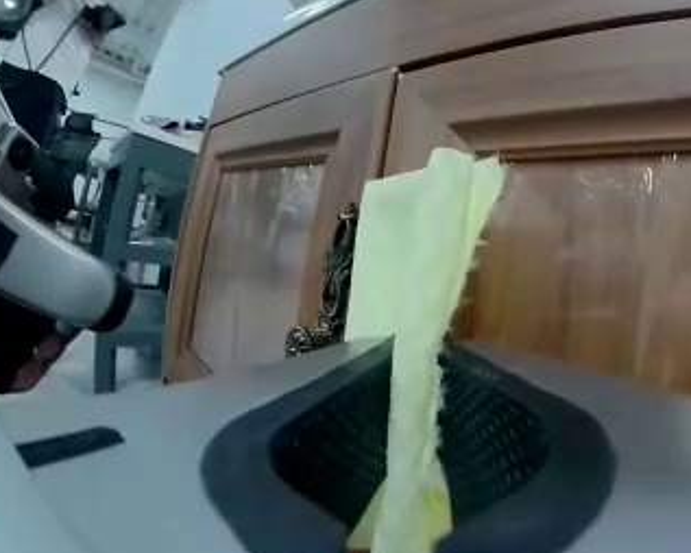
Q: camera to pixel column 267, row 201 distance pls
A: 24.5cm.
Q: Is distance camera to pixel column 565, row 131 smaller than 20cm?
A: yep
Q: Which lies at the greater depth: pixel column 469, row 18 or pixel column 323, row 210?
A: The more distant is pixel column 323, row 210.
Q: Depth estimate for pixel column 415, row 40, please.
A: 14.0cm or so.
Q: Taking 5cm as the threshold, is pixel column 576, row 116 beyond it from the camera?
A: yep
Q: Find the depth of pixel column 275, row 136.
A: About 23.3cm from the camera.
